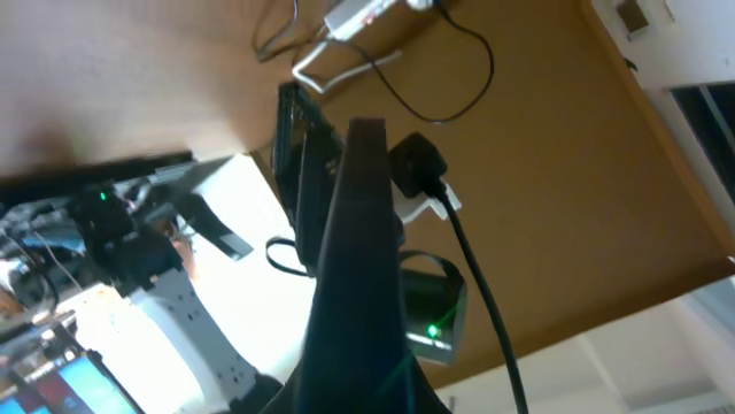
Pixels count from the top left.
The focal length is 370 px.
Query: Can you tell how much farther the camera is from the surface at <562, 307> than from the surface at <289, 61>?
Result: 13.7 inches
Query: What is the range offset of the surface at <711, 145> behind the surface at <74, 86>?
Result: 16.9 inches
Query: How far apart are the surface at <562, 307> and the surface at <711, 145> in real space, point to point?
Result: 18.0 inches
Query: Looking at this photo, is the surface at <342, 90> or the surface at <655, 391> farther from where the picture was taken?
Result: the surface at <655, 391>
